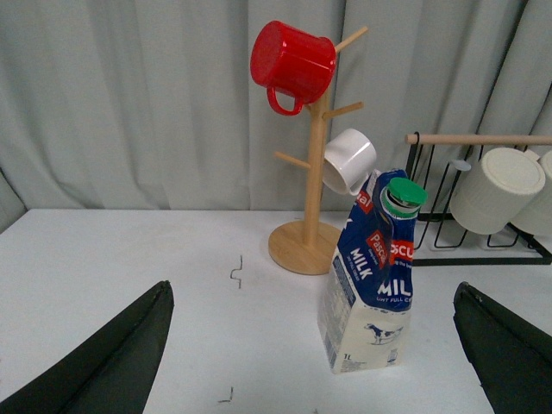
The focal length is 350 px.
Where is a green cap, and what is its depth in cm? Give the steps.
Location: (405, 190)
Edge pixels: (389, 182), (425, 200)
Size in the image = sqrt((425 - 389)**2 + (200 - 182)**2) = 40 px
Real size ~ 3.0 cm
Depth = focal length * real size / size in the image = 350 * 3.0 / 40 = 26.2 cm
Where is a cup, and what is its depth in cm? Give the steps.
Location: (349, 155)
Edge pixels: (330, 187), (364, 135)
Size in the image = sqrt((364 - 330)**2 + (187 - 135)**2) = 62 px
Real size ~ 8.6 cm
Depth = focal length * real size / size in the image = 350 * 8.6 / 62 = 48.5 cm
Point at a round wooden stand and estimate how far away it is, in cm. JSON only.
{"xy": [296, 256], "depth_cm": 50.8}
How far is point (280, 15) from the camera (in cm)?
43.1
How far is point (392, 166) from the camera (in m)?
0.576
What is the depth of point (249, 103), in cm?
49.7
